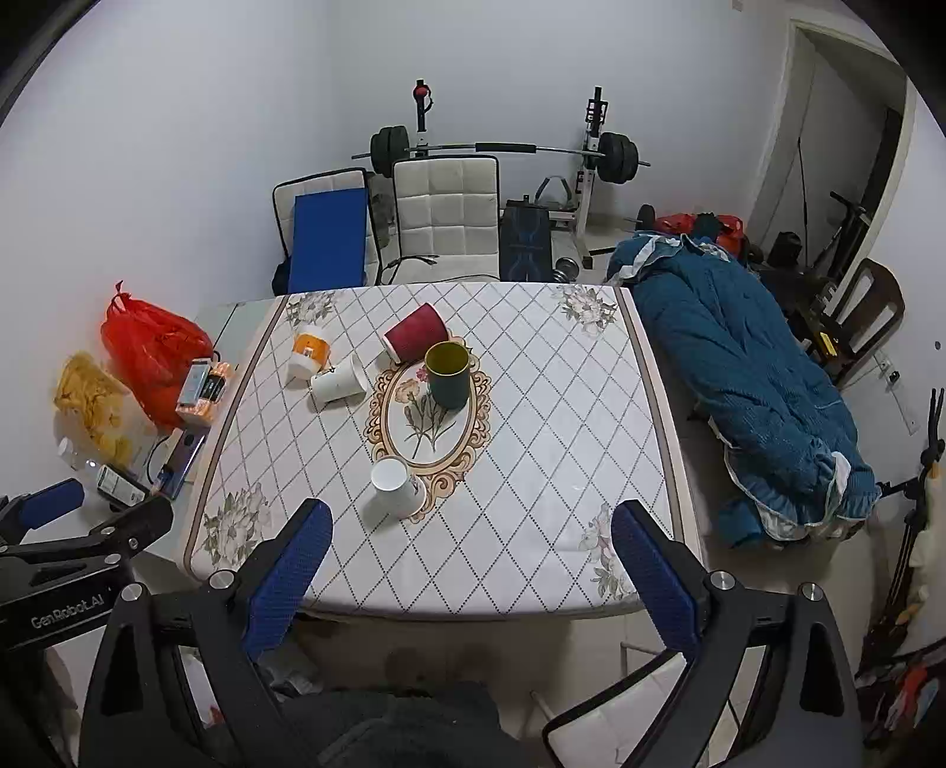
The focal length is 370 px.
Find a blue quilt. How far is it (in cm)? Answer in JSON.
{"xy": [731, 371], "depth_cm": 107.6}
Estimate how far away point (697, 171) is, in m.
1.835
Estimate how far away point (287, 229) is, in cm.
124.1
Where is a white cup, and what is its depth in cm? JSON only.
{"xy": [402, 494], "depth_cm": 47.3}
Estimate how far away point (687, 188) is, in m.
1.976
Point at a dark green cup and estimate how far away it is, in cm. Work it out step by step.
Pixel: (448, 358)
Opposite edges: (446, 341), (448, 409)
Apparent span = sqrt((448 - 446)**2 + (409 - 341)**2) = 68 px
Real span ~ 11.5 cm
Distance from the camera = focal length * real span / apparent span = 370 * 11.5 / 68 = 62.6 cm
